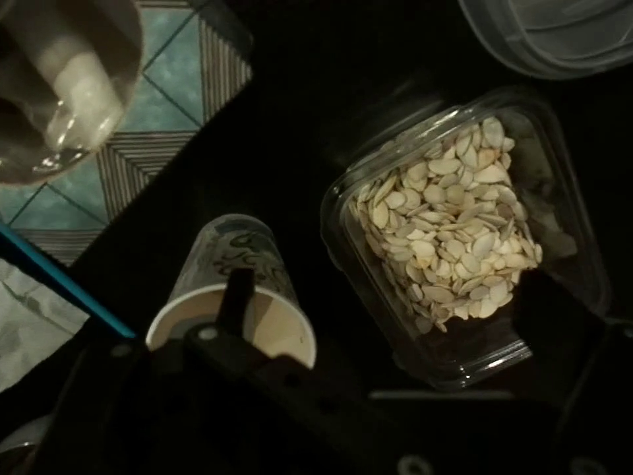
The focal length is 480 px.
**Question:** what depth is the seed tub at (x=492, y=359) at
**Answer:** Maybe 35.6 cm.

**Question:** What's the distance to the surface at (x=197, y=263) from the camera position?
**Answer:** The surface at (x=197, y=263) sits about 26.8 cm away.

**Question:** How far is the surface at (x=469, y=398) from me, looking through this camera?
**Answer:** 9.9 cm.

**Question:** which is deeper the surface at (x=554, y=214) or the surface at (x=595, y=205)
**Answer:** The surface at (x=595, y=205) is the farther one.

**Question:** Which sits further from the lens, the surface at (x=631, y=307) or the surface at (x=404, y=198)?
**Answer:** The surface at (x=631, y=307) sits farther back.

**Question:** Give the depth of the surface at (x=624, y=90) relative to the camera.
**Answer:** It's roughly 33.2 cm from the lens.

